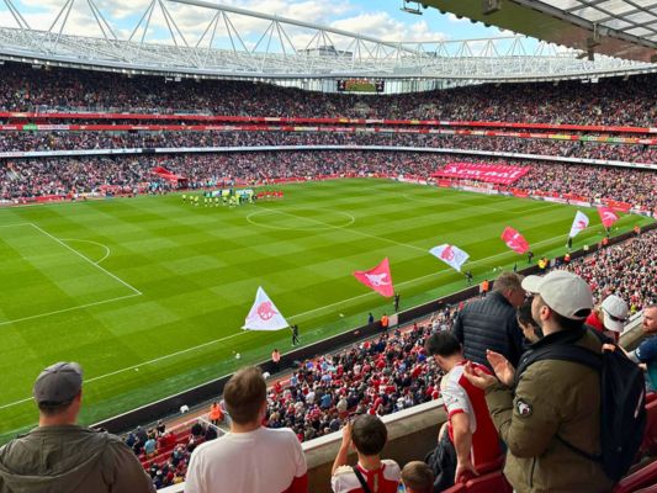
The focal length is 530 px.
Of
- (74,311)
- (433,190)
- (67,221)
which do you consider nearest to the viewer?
(74,311)

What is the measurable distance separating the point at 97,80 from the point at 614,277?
62647mm

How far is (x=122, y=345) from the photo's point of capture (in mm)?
21217

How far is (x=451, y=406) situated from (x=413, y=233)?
36.5 m

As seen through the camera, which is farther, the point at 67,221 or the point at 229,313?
the point at 67,221

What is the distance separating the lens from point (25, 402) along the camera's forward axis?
1740 cm

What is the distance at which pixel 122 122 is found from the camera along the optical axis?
63.9 metres

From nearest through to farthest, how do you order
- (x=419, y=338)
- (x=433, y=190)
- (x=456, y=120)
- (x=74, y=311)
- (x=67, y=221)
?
(x=419, y=338)
(x=74, y=311)
(x=67, y=221)
(x=433, y=190)
(x=456, y=120)

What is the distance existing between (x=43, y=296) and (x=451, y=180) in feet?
170

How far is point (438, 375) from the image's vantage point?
15.8 metres

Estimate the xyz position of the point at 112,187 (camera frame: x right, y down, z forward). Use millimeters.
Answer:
(-21551, -5850, 53328)

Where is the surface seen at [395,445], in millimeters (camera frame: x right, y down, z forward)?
(647, 1933, 5170)

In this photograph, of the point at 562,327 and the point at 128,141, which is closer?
the point at 562,327

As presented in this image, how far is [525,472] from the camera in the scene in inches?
126

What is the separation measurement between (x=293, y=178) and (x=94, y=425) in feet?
175

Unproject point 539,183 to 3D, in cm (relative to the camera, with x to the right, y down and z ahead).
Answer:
(2449, -737, 6179)

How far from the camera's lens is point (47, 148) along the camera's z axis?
5608 cm

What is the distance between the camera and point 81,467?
282 centimetres

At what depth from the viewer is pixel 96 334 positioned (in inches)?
868

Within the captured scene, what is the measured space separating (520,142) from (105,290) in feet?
195

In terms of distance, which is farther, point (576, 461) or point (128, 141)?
point (128, 141)

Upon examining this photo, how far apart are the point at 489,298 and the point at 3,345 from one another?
21433mm

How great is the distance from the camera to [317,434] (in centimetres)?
1188
